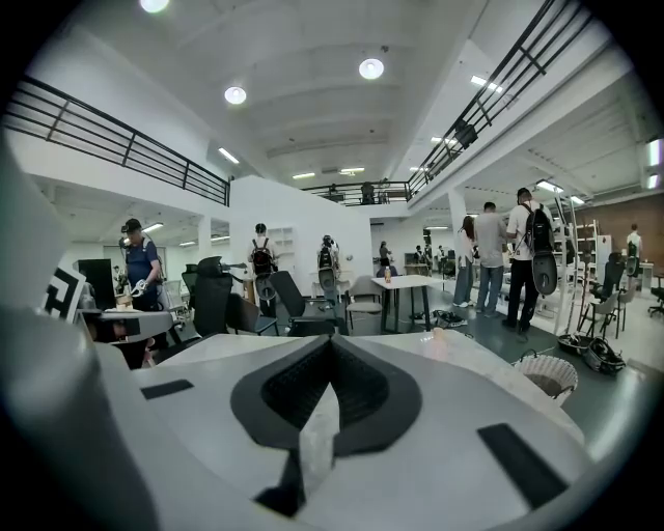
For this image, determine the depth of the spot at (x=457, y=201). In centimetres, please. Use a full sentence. Relative to the camera, the spot at (x=457, y=201) sits at a depth of 245.9cm.
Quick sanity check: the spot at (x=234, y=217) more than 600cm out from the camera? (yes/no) no
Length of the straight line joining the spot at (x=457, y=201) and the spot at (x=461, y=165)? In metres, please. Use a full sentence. A straight line from the spot at (x=457, y=201) to the spot at (x=461, y=165) would be 0.743m long.
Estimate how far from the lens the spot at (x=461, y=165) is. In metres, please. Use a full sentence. The range from the camera to the spot at (x=461, y=165) is 1.927m.
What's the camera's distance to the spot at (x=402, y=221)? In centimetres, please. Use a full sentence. The spot at (x=402, y=221) is at a depth of 471.4cm.
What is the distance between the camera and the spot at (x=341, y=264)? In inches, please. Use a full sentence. Relative to the camera, the spot at (x=341, y=264) sits at a depth of 138.0in.
